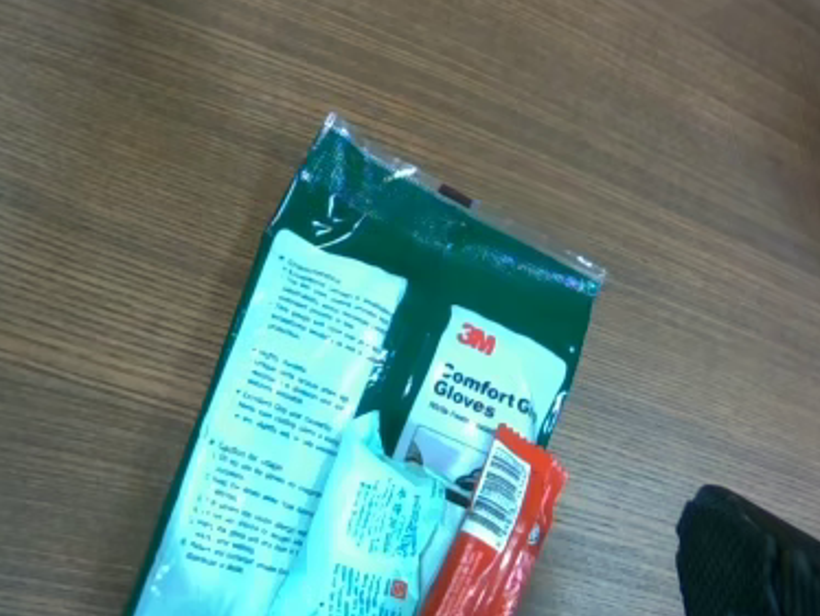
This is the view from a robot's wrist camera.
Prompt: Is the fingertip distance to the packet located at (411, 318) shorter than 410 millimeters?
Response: Yes

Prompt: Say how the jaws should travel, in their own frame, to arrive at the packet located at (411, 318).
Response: Right: 38 millimeters, down: 55 millimeters and forward: 158 millimeters

